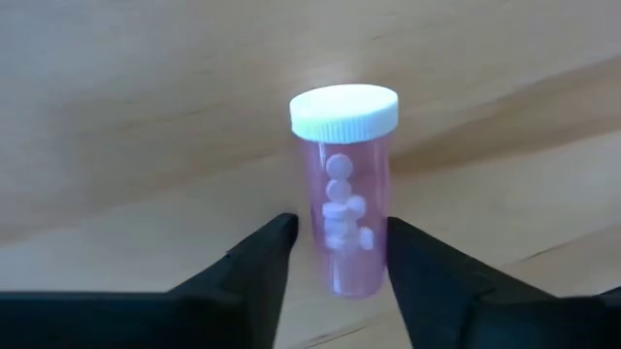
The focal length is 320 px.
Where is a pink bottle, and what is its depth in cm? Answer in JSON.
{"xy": [343, 114], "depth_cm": 7.8}
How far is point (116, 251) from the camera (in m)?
0.111
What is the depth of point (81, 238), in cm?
10.7
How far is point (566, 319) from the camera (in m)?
0.041
